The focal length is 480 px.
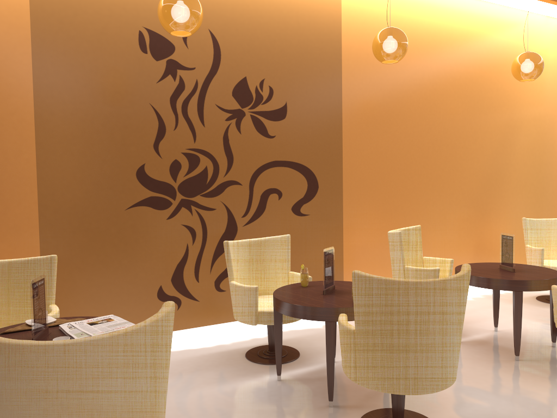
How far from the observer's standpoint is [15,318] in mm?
3424

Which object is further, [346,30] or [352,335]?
[346,30]

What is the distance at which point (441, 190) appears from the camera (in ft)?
20.3

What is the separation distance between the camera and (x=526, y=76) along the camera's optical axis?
4815 mm

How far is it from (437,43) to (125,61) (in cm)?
387

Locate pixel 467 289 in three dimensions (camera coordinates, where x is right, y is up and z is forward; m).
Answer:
(1.05, -0.45, 2.69)

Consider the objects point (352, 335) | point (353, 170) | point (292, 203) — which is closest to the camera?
point (352, 335)

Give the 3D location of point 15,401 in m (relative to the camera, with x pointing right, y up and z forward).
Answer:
(-0.87, -0.64, 1.60)

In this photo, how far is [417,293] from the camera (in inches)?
98.7

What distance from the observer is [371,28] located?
556 cm

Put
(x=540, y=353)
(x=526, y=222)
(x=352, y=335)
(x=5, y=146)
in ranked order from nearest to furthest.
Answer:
1. (x=352, y=335)
2. (x=5, y=146)
3. (x=540, y=353)
4. (x=526, y=222)

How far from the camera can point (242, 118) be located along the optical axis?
15.9 feet

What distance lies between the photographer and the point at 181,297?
4.63 metres

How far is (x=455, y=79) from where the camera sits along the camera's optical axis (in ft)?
20.4

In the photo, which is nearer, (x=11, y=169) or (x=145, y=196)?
(x=11, y=169)

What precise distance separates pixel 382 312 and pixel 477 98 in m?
4.85

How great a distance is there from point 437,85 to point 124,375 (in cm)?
550

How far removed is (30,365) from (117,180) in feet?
9.52

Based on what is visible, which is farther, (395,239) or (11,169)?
(395,239)

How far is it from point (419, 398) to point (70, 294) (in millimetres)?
2944

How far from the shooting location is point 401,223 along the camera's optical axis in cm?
590

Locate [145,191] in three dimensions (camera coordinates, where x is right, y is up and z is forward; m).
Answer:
(-1.22, 0.16, 4.43)

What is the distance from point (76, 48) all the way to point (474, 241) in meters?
5.30
